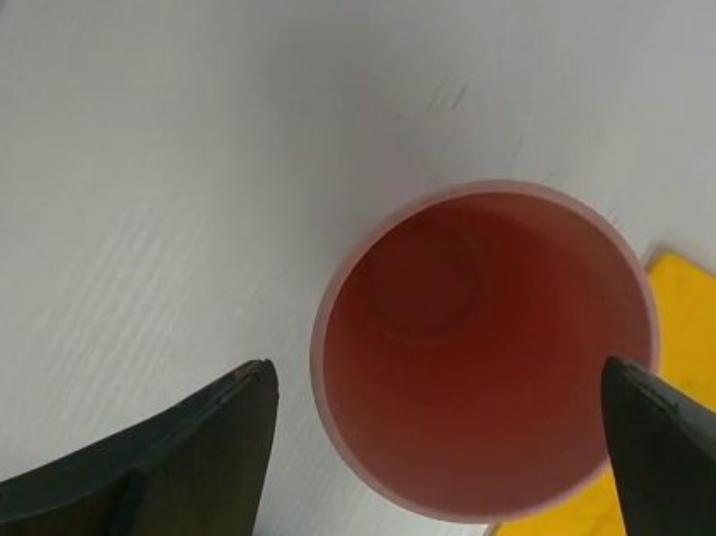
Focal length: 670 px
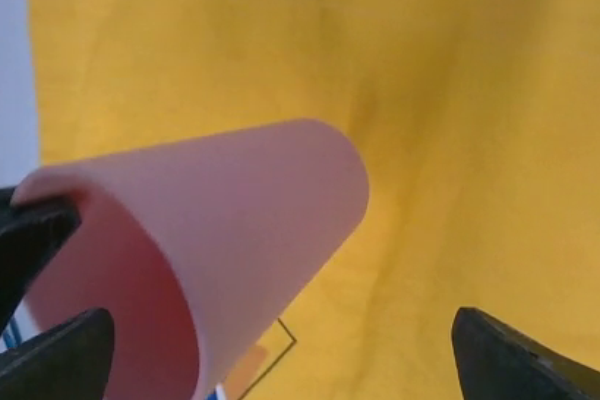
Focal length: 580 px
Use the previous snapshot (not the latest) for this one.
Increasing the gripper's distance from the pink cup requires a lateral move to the left.
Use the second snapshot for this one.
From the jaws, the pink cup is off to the left as seen in the photo.
